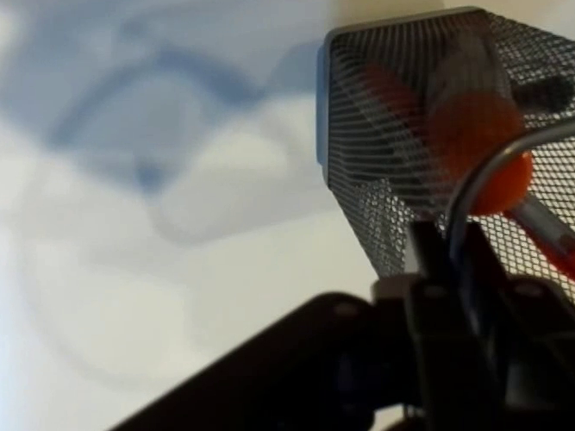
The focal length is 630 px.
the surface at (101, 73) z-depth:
227 mm
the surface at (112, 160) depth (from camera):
247 mm
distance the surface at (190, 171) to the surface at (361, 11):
95 mm
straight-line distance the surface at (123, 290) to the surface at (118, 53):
107 mm
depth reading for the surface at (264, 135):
264 mm
